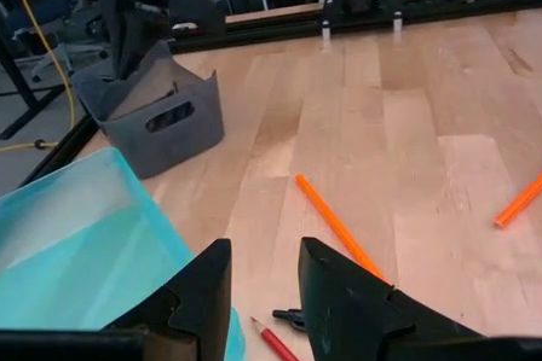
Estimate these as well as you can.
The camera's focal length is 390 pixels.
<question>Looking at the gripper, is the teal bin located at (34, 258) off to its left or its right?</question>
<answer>Left.</answer>
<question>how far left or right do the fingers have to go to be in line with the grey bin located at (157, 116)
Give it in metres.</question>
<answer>0.09 m to the left.</answer>
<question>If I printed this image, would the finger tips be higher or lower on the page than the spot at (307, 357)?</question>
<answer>Higher.</answer>
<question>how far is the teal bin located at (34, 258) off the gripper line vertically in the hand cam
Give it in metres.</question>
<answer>0.14 m down.</answer>
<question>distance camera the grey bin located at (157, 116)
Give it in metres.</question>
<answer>0.42 m.</answer>
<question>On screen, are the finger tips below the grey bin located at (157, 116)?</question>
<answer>Yes.</answer>
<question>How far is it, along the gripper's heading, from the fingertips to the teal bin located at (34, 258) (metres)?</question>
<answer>0.24 m.</answer>
